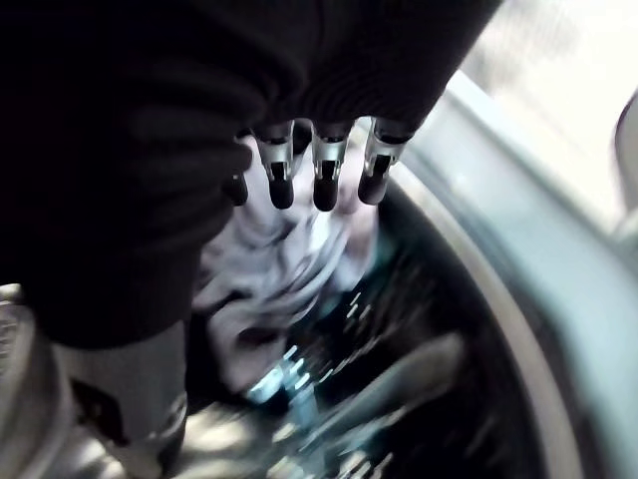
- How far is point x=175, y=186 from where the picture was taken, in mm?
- Approx. 57mm.
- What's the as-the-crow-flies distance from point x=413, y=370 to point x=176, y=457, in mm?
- Approx. 97mm.
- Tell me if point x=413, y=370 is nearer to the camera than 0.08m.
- No.
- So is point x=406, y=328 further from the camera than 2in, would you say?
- Yes.
